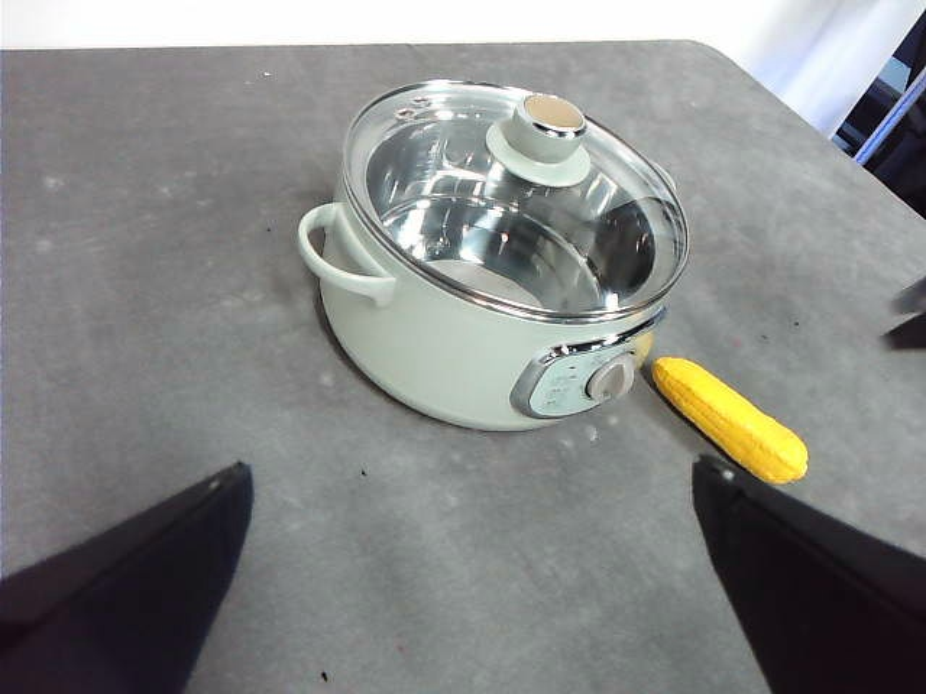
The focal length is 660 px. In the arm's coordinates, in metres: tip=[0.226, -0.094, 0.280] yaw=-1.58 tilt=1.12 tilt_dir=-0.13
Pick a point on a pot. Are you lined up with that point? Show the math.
Pot: pixel (436, 340)
Going straight down, the gripper lands: below the picture
Offset right in the picture ≈ 0.018 m
Offset up in the picture ≈ 0.199 m
Picture right, in the arm's axes = (cos(yaw), sin(yaw)) = (cos(-1.58), sin(-1.58)) = (-0.009, -1.000)
Picture up, in the arm's axes = (-sin(yaw), cos(yaw)) = (1.000, -0.009)
Move = offset right * picture right + offset up * picture up = 0.018 * (-0.009, -1.000) + 0.199 * (1.000, -0.009) = (0.199, -0.020) m
Target = tip + move = (0.226, -0.094) + (0.199, -0.020) = (0.425, -0.114) m
Distance to move = sqrt(0.199^2 + (-0.020)^2) = 0.200 m
Lined up (within 0.02 m)? 0.200 >= 0.02, so no
